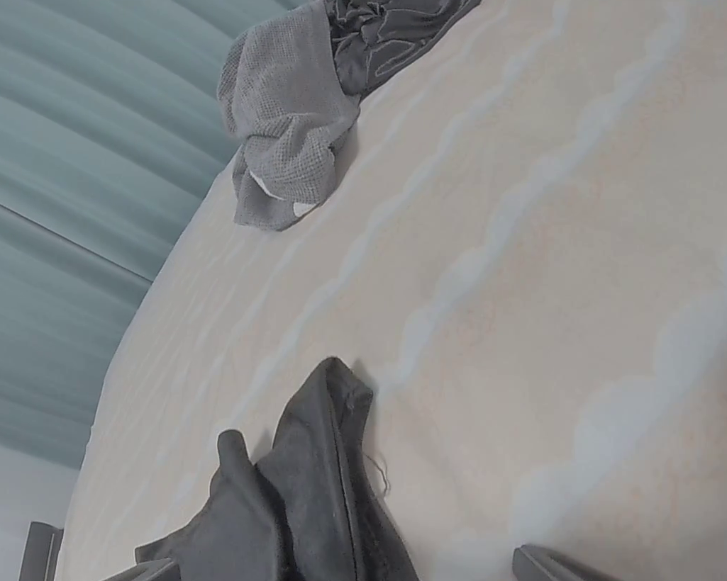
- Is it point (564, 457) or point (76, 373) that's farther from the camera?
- Point (76, 373), it's more distant.
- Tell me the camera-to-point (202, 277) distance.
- The depth is 49.2 cm.
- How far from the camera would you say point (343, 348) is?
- It's about 17.1 cm away.
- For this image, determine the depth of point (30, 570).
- 115.4 cm, roughly.
